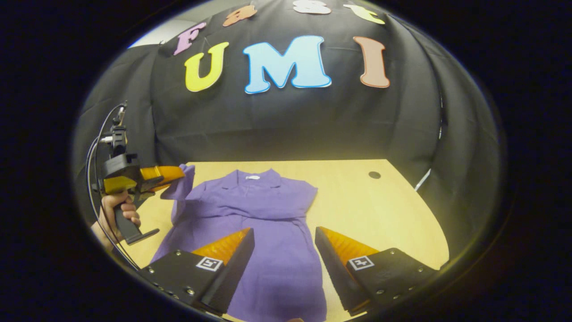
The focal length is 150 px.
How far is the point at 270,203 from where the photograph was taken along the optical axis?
41.1cm

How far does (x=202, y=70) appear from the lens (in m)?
0.492

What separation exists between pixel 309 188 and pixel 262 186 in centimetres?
16.7

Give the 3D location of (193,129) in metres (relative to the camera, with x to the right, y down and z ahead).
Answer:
(-0.537, -0.229, 0.676)

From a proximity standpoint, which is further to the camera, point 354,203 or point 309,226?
point 354,203

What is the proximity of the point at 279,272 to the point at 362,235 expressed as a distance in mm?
220

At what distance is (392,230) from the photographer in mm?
269

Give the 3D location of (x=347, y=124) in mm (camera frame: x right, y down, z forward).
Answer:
(259, -196, 549)

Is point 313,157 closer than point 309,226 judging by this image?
No

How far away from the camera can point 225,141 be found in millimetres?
683

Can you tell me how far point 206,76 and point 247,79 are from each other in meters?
0.250

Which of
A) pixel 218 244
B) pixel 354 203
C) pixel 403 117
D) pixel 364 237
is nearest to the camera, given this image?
pixel 218 244

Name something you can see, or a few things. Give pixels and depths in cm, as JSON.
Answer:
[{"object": "purple garment", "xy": [268, 232], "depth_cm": 30.9}, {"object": "wooden table", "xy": [384, 210], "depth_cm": 34.1}]

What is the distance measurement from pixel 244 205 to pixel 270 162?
32.0 centimetres

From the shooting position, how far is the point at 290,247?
0.880 ft

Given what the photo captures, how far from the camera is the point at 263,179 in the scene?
53.6 cm

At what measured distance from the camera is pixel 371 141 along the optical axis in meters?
0.575

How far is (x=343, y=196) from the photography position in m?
0.430
